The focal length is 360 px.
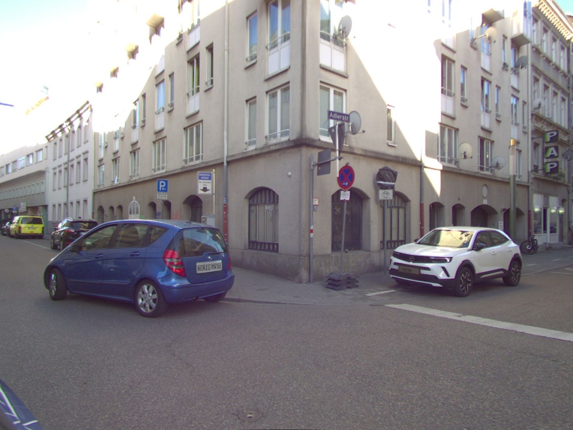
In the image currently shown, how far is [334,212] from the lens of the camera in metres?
10.3

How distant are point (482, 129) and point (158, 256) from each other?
15368mm

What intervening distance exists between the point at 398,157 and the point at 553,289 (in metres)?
5.47

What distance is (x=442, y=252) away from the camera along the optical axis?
322 inches

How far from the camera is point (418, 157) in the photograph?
12.6 m

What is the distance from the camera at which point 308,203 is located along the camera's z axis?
30.5 ft

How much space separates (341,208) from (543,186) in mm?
16378

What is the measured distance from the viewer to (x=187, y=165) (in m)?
14.4

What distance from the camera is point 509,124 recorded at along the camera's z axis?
58.5 feet

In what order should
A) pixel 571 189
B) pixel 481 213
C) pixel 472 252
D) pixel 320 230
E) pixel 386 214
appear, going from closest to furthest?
pixel 472 252 < pixel 320 230 < pixel 386 214 < pixel 481 213 < pixel 571 189

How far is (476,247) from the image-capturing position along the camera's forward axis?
8.56 meters

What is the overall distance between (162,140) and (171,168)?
6.00 ft

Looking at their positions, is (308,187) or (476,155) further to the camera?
(476,155)

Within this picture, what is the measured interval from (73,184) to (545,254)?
110ft

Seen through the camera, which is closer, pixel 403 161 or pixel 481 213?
pixel 403 161

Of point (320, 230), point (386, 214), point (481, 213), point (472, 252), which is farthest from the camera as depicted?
point (481, 213)

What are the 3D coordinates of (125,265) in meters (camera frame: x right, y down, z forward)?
(-2.62, 0.80, 5.80)

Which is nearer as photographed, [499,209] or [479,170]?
[479,170]

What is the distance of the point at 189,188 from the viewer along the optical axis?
1415 centimetres

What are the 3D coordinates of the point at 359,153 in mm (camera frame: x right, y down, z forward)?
(2111, -1732, 10414)

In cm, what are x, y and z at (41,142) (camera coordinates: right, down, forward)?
(-2662, -761, 3869)

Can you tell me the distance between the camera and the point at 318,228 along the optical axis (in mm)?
9506

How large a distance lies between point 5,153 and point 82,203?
34241 mm
